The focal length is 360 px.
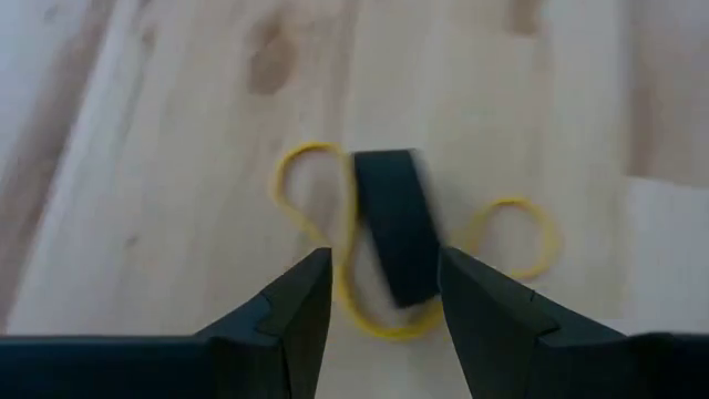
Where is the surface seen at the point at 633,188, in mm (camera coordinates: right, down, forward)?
(118, -6, 152)

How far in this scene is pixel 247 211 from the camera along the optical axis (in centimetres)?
13.1

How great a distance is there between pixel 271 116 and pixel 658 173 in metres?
0.17

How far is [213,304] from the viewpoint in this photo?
124mm

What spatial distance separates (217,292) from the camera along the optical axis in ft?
0.41

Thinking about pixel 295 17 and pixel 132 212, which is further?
pixel 295 17

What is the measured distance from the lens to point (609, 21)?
0.17m

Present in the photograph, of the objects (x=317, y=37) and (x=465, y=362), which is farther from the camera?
(x=317, y=37)

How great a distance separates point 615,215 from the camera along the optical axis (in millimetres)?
149

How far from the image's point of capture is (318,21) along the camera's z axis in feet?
0.49

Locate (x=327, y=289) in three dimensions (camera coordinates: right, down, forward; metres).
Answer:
(-0.008, 0.022, 0.092)

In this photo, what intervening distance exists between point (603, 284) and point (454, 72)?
105 mm

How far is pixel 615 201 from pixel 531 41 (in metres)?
0.08

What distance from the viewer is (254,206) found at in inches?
5.20

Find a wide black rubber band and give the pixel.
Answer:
(396, 239)

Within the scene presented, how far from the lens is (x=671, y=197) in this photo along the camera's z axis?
15.3 centimetres

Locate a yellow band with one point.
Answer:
(321,211)

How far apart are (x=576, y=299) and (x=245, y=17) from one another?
174 mm

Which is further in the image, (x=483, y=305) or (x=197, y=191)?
(x=197, y=191)
